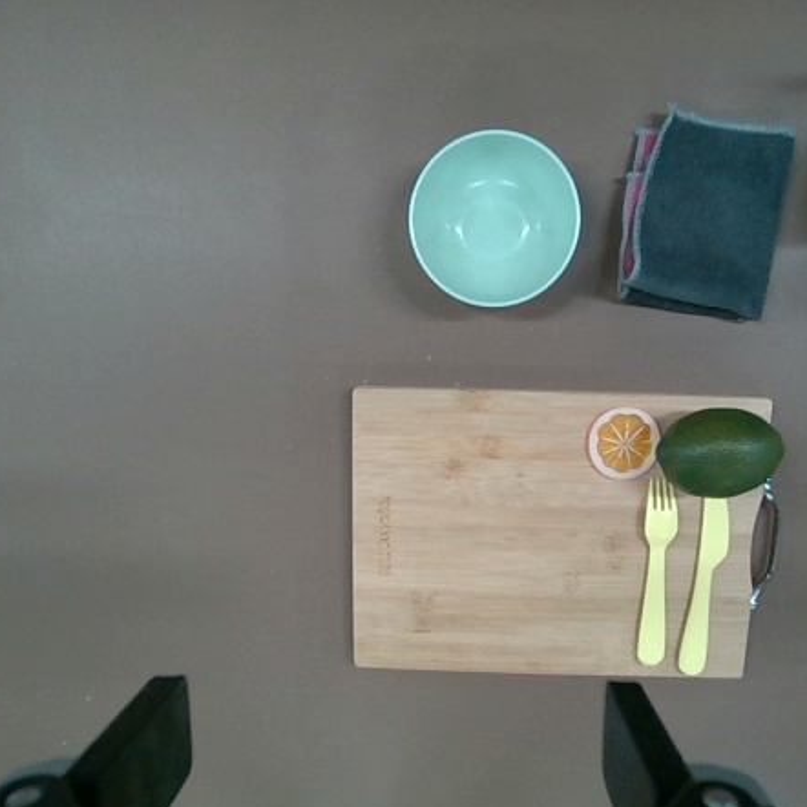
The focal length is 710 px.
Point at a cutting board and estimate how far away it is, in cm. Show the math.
Position in the image: (501, 555)
Edges: (556, 673), (562, 394)
Apparent span = √((562 - 556)² + (673 - 394)²) = 279 px
Actual span ≈ 23.6 cm
Distance = focal length × actual span / apparent span = 710 × 23.6 / 279 = 60.1 cm
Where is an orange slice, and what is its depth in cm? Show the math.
Position in the image: (621, 437)
Edges: (623, 408), (623, 479)
Apparent span = 479 - 408 = 71 px
Actual span ≈ 5.6 cm
Distance = focal length × actual span / apparent span = 710 × 5.6 / 71 = 56.0 cm
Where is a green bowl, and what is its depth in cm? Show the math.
Position in the image: (495, 201)
Edges: (494, 130), (494, 305)
Apparent span = 305 - 130 = 175 px
Actual span ≈ 12.1 cm
Distance = focal length × actual span / apparent span = 710 × 12.1 / 175 = 49.1 cm
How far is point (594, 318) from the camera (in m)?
0.556
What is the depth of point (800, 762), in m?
0.617
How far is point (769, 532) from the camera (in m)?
0.576
